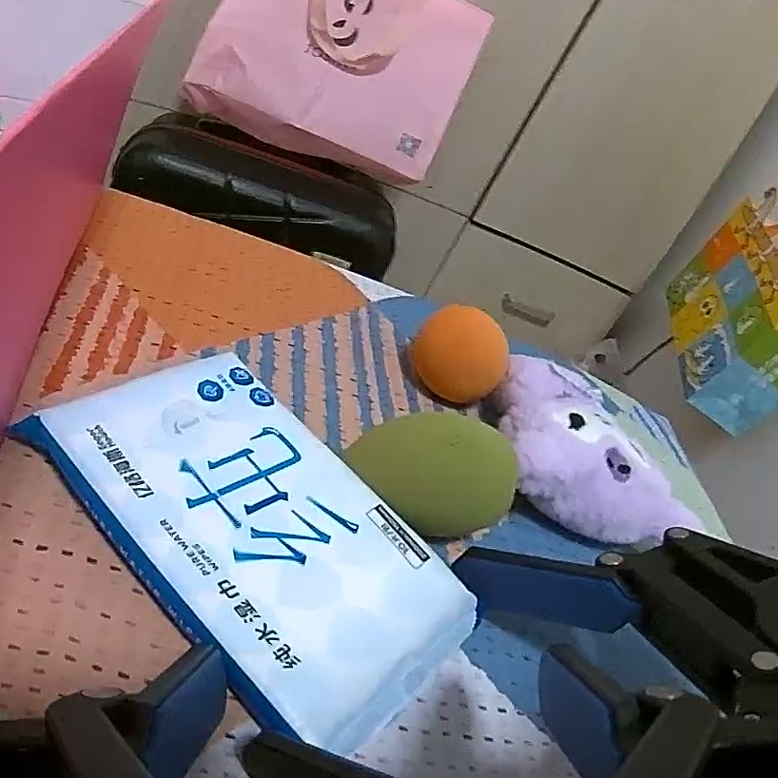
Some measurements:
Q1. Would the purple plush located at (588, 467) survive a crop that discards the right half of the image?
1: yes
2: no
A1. 2

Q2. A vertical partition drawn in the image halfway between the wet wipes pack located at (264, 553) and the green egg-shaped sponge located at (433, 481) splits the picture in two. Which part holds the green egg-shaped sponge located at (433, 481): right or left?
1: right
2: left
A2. 1

